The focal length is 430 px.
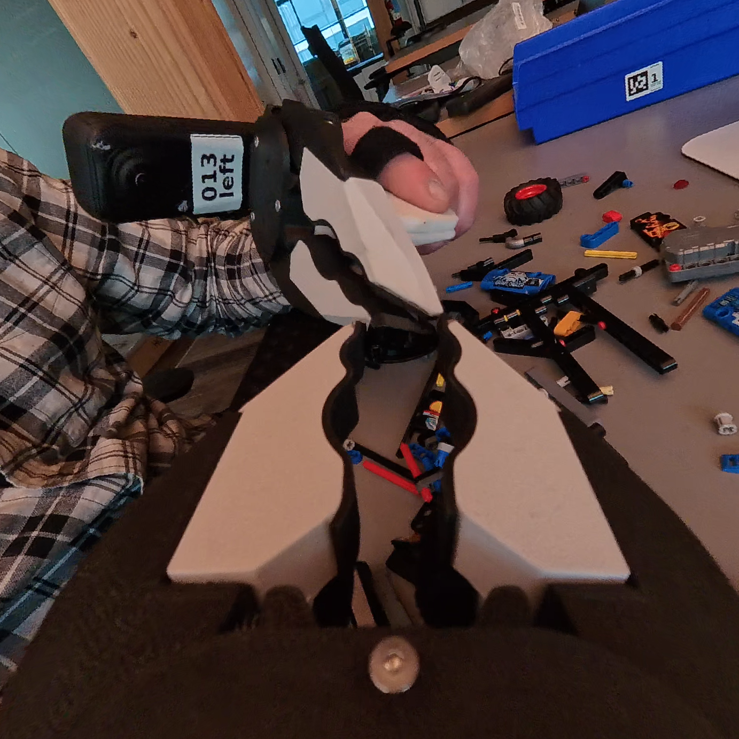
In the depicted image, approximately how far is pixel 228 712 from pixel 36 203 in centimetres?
43.6

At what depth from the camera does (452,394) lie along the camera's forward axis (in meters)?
0.104

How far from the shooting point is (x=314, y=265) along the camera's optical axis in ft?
0.660

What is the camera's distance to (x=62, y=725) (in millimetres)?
51

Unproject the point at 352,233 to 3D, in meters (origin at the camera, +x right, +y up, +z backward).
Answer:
(-0.005, 0.053, -0.167)

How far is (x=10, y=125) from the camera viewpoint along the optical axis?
2.206 metres

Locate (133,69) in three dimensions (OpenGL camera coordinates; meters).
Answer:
(-0.372, 0.484, -0.717)

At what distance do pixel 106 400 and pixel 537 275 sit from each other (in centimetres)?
35.4

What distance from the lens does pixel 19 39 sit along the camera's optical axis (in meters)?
2.348

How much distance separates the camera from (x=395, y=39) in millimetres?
2349

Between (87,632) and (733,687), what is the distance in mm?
80

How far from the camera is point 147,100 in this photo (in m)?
0.744

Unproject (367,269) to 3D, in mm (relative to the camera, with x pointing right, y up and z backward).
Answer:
(1, 38, -161)

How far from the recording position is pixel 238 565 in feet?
0.215

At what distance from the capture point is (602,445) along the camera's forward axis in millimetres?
82
